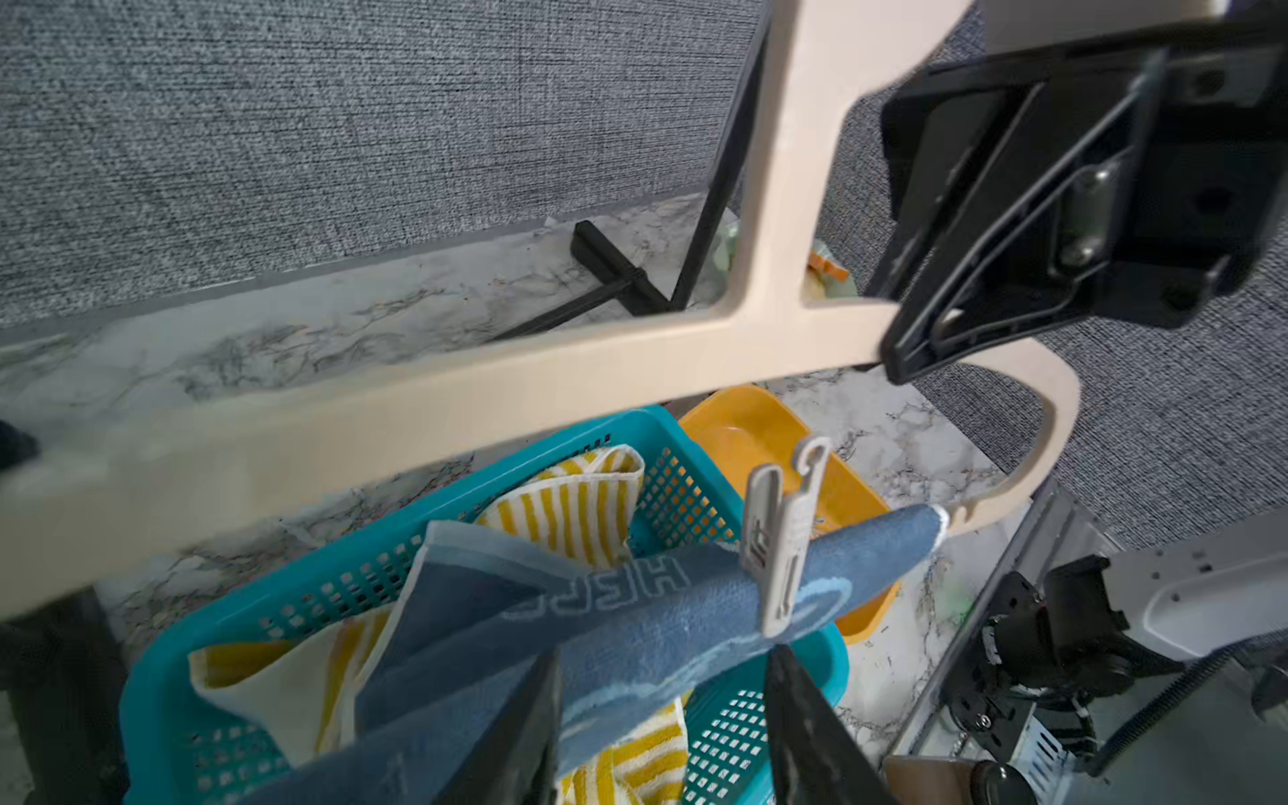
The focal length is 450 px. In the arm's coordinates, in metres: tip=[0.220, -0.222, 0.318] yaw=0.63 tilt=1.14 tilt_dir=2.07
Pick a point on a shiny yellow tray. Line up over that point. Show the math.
Shiny yellow tray: pixel (739, 433)
Going straight down, the gripper lands at: (621, 690)
Offset right in the image ≈ 0.183 m
Offset up in the image ≈ 0.282 m
Image right, in the arm's axes = (cos(yaw), sin(yaw)) = (cos(0.63), sin(0.63)) = (0.808, 0.589)
Image up, in the arm's axes = (-sin(yaw), cos(yaw)) = (-0.589, 0.808)
Move = offset right × image right + offset up × image up = 0.183 × (0.808, 0.589) + 0.282 × (-0.589, 0.808) = (-0.018, 0.336) m
New position = tip + move = (0.220, -0.222) + (-0.018, 0.336) = (0.202, 0.114) m
Distance to move = √((-0.018)² + 0.336²) = 0.336 m
Lined up already (within 0.02 m)? 0.336 ≥ 0.02, so no
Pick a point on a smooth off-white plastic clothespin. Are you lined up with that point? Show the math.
Smooth off-white plastic clothespin: pixel (778, 551)
Going straight down, the gripper lands at: (621, 690)
Offset right in the image ≈ 0.041 m
Offset up in the image ≈ 0.033 m
Image right, in the arm's axes = (cos(yaw), sin(yaw)) = (cos(0.63), sin(0.63)) = (0.808, 0.589)
Image up, in the arm's axes = (-sin(yaw), cos(yaw)) = (-0.589, 0.808)
Move = offset right × image right + offset up × image up = 0.041 × (0.808, 0.589) + 0.033 × (-0.589, 0.808) = (0.014, 0.051) m
New position = tip + move = (0.220, -0.222) + (0.014, 0.051) = (0.234, -0.171) m
Distance to move = √(0.014² + 0.051²) = 0.053 m
Lined up (within 0.02 m)? 0.053 ≥ 0.02, so no
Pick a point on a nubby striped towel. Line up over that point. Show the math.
Nubby striped towel: pixel (557, 502)
Going straight down, the gripper lands at: (621, 690)
Offset right in the image ≈ -0.016 m
Offset up in the image ≈ 0.136 m
Image right, in the arm's axes = (cos(yaw), sin(yaw)) = (cos(0.63), sin(0.63)) = (0.808, 0.589)
Image up, in the arm's axes = (-sin(yaw), cos(yaw)) = (-0.589, 0.808)
Move = offset right × image right + offset up × image up = -0.016 × (0.808, 0.589) + 0.136 × (-0.589, 0.808) = (-0.093, 0.100) m
New position = tip + move = (0.220, -0.222) + (-0.093, 0.100) = (0.127, -0.122) m
Distance to move = √((-0.093)² + 0.100²) = 0.137 m
Lined up already (within 0.02 m)? 0.137 ≥ 0.02, so no
